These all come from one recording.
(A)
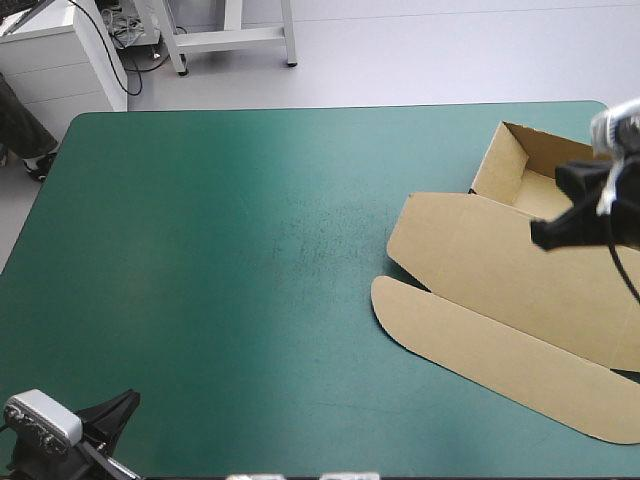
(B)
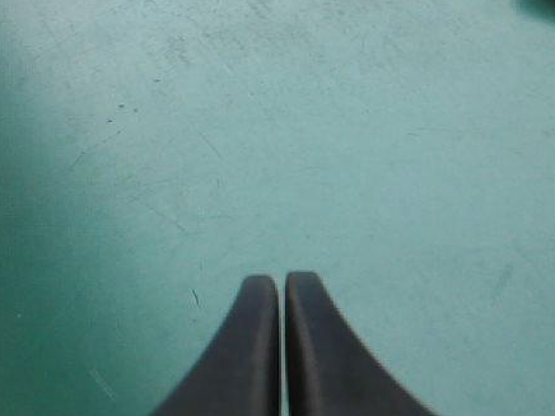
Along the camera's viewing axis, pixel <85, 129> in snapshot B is 0.38 meters out.
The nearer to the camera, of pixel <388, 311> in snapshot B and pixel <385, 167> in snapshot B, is pixel <388, 311> in snapshot B.
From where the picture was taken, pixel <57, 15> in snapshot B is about 0.46 meters away.
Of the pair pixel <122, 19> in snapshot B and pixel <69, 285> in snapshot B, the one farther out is pixel <122, 19> in snapshot B.
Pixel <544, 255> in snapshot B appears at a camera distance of 0.30 meters.
